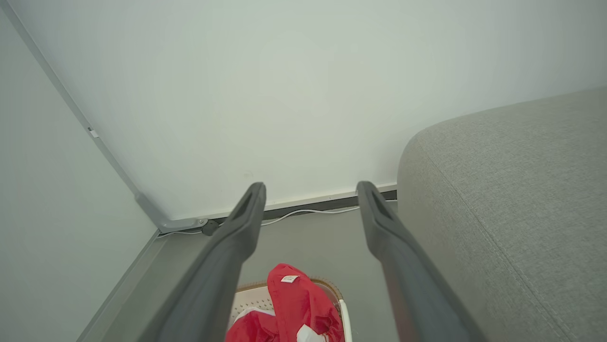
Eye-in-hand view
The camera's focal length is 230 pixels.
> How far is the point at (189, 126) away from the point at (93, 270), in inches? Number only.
18.2
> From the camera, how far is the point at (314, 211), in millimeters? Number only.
782
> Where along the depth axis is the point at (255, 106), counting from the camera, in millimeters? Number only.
630
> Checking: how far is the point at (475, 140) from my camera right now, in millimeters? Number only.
361
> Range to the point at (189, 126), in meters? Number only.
0.671
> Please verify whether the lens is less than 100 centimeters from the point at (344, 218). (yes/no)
Yes.
